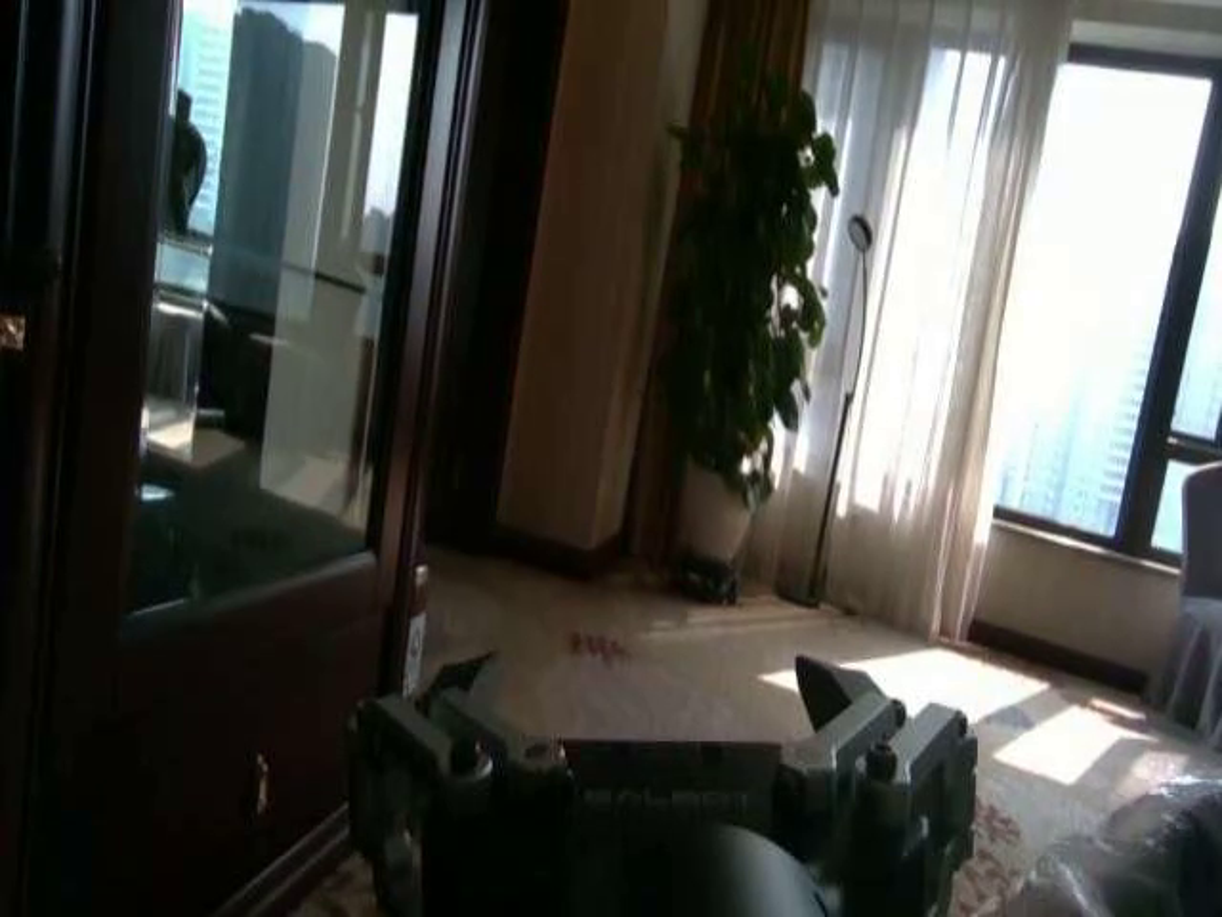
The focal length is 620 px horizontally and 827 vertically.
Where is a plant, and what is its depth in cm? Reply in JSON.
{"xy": [745, 297], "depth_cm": 245.0}
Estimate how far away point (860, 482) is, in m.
3.074
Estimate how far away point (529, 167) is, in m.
2.438
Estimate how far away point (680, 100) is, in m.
2.803
